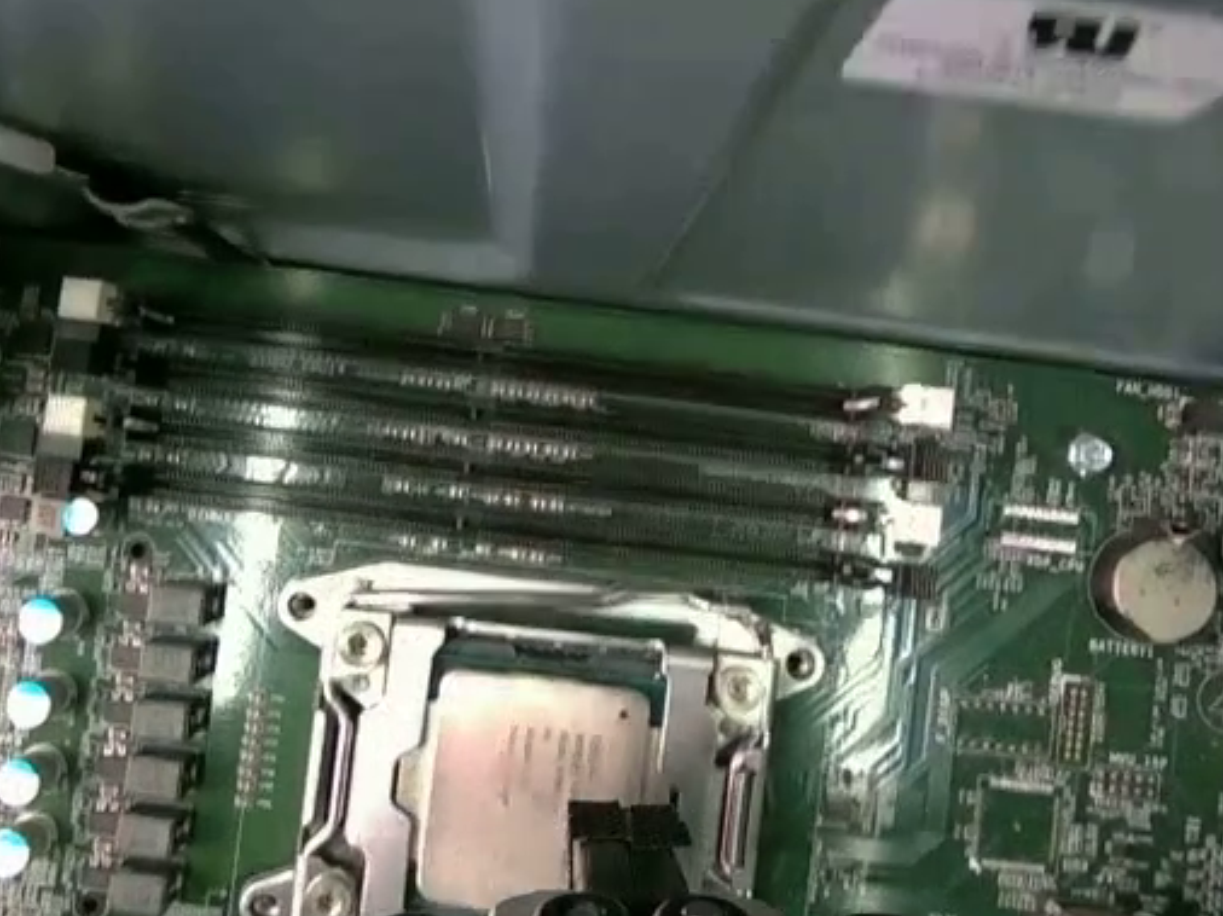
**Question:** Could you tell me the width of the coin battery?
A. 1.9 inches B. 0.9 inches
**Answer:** B.

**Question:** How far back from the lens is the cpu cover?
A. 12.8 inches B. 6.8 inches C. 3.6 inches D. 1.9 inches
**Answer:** B.

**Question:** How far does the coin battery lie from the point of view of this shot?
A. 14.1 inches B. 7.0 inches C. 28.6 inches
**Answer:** B.

